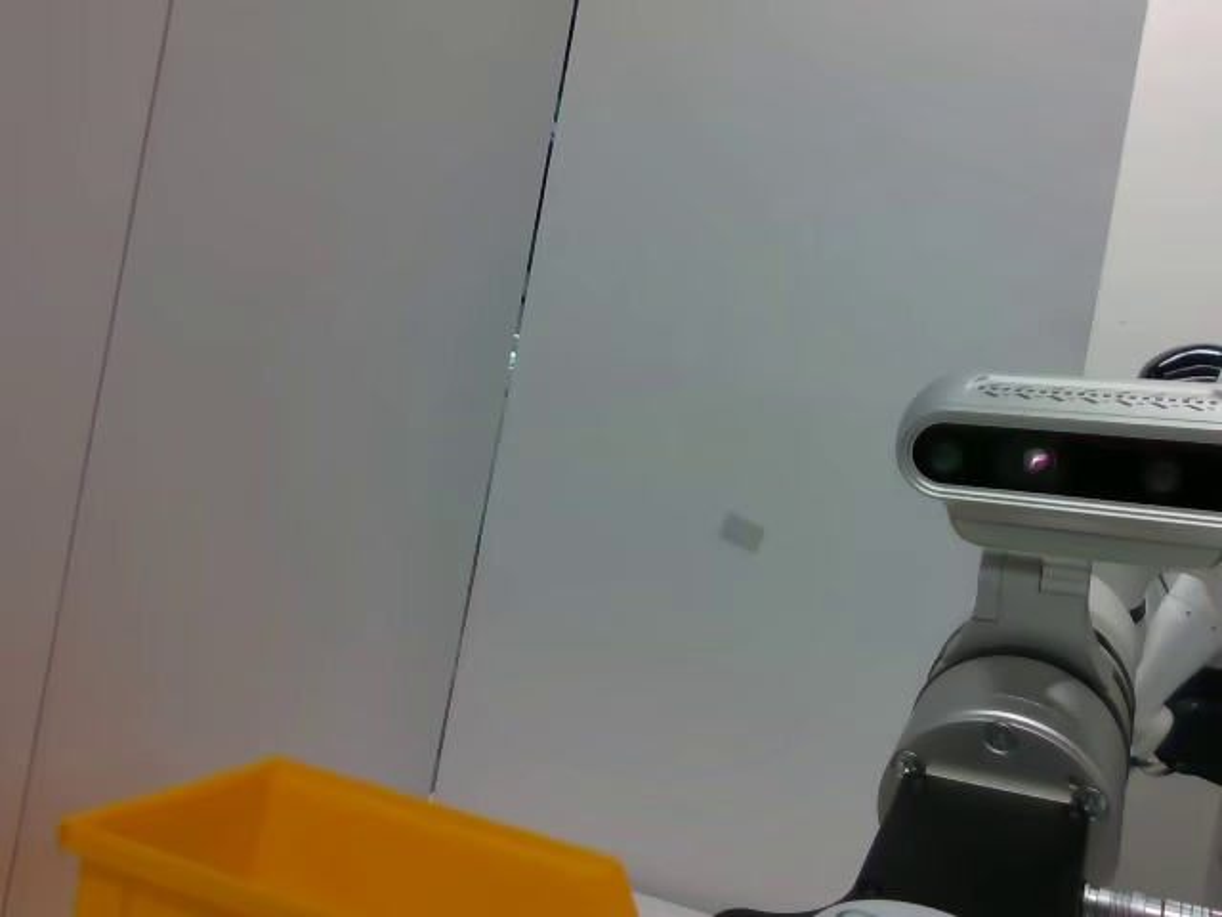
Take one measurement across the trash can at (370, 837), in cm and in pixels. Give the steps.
Physical size ≈ 19.7 cm
Edges: (58, 837), (547, 837)
Size in the image = 547 - 58 = 489 px
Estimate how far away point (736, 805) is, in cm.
81.6
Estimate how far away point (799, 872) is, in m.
0.803
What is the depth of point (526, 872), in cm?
51.5
